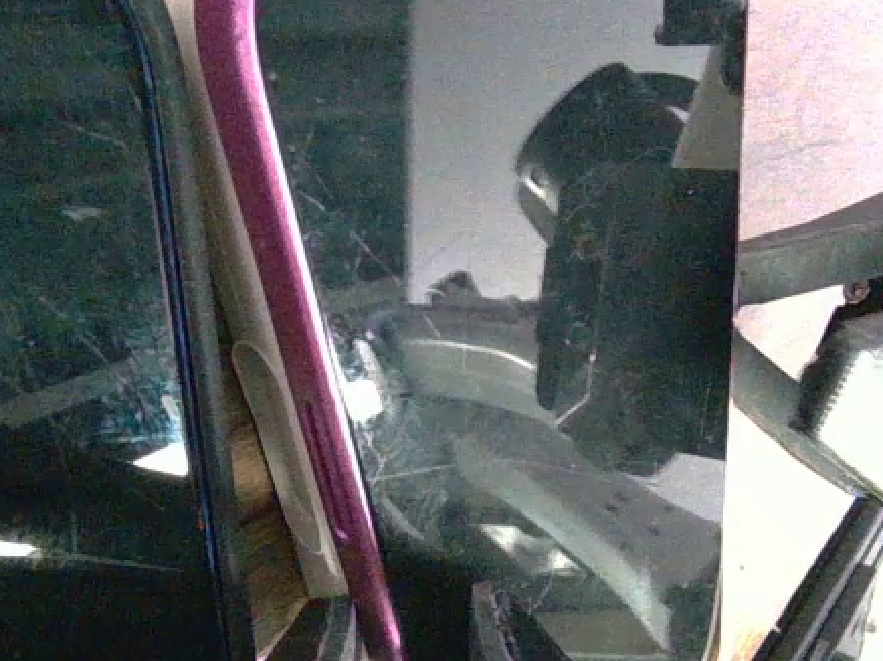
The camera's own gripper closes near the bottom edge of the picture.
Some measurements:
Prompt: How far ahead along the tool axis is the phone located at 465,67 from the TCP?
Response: About 0.014 meters

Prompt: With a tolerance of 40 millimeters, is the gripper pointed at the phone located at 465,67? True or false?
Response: False

